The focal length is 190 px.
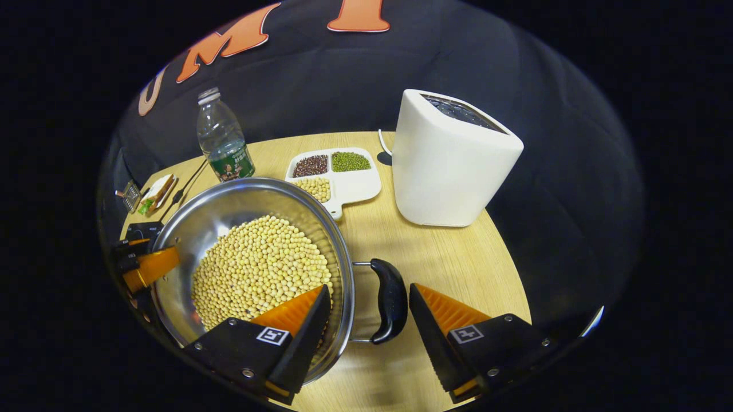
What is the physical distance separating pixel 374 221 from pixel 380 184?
0.072 meters

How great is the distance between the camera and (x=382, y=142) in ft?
1.390

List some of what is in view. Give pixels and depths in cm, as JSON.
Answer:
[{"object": "pot", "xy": [229, 200], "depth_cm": 18.7}]

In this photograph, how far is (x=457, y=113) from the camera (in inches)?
9.09

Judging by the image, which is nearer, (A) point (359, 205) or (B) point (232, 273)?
(B) point (232, 273)

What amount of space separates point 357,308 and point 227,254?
0.178 metres

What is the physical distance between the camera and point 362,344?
0.455 feet

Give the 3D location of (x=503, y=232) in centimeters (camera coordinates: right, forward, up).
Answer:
(51.8, 55.7, -9.7)

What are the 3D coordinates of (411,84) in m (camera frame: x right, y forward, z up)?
(0.130, 0.416, 0.424)

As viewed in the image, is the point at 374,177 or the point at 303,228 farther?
the point at 374,177

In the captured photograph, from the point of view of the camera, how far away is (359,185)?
284 millimetres

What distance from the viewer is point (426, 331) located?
89mm

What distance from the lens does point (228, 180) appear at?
197 millimetres

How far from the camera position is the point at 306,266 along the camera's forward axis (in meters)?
0.177

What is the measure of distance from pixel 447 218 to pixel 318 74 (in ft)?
1.685

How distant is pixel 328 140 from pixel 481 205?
0.389 meters

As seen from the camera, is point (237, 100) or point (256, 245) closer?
point (256, 245)

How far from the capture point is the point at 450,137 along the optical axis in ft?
0.475
